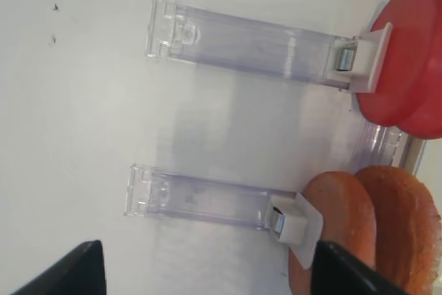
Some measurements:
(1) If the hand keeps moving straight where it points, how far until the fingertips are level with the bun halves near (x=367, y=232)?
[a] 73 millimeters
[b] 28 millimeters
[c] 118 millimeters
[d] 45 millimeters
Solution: [a]
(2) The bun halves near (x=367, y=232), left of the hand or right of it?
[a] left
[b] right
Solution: [b]
